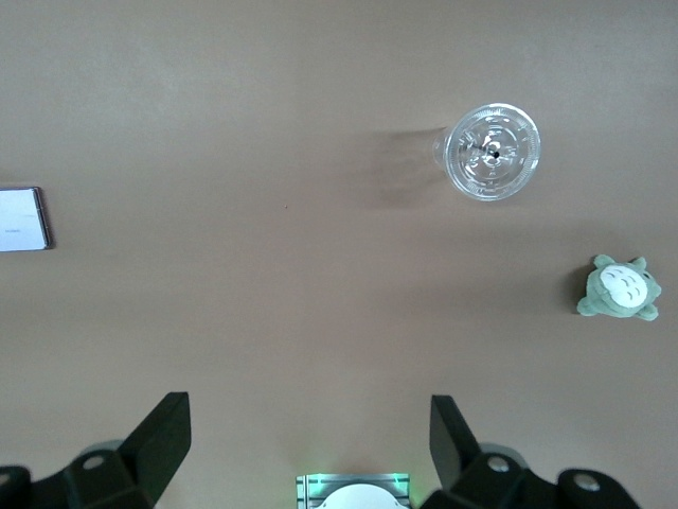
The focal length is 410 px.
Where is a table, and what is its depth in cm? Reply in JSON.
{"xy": [308, 446], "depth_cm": 68.8}
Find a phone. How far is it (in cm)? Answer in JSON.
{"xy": [23, 220], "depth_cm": 55.4}
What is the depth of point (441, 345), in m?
0.639
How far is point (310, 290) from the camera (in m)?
0.608
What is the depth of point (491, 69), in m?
0.531
